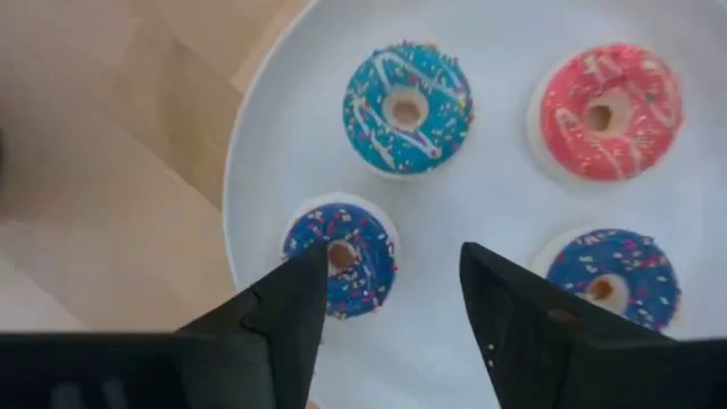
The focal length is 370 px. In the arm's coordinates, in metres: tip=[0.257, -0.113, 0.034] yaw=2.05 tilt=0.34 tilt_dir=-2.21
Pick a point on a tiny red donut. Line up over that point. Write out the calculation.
Tiny red donut: pixel (609, 114)
Going straight down, the gripper lands at: (403, 247)
Offset right in the image ≈ 0.071 m
Offset up in the image ≈ 0.049 m
Image right, in the arm's axes = (cos(yaw), sin(yaw)) = (cos(2.05), sin(2.05)) = (-0.461, 0.887)
Image up, in the arm's axes = (-sin(yaw), cos(yaw)) = (-0.887, -0.461)
Move = offset right × image right + offset up × image up = 0.071 × (-0.461, 0.887) + 0.049 × (-0.887, -0.461) = (-0.076, 0.040) m
New position = tip + move = (0.257, -0.113) + (-0.076, 0.040) = (0.181, -0.073) m
Length of the move = √((-0.076)² + 0.040²) = 0.086 m
Lined up before moving (within 0.02 m)? 0.086 ≥ 0.02, so no
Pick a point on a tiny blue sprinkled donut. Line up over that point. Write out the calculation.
Tiny blue sprinkled donut: pixel (609, 267)
Going straight down, the gripper lands at: (403, 247)
Offset right in the image ≈ 0.071 m
Offset up in the image ≈ -0.004 m
Image right, in the arm's axes = (cos(yaw), sin(yaw)) = (cos(2.05), sin(2.05)) = (-0.461, 0.887)
Image up, in the arm's axes = (-sin(yaw), cos(yaw)) = (-0.887, -0.461)
Move = offset right × image right + offset up × image up = 0.071 × (-0.461, 0.887) + (-0.004) × (-0.887, -0.461) = (-0.029, 0.065) m
New position = tip + move = (0.257, -0.113) + (-0.029, 0.065) = (0.228, -0.048) m
Length of the move = √((-0.029)² + 0.065²) = 0.071 m
Lined up before moving (within 0.02 m)? 0.071 ≥ 0.02, so no
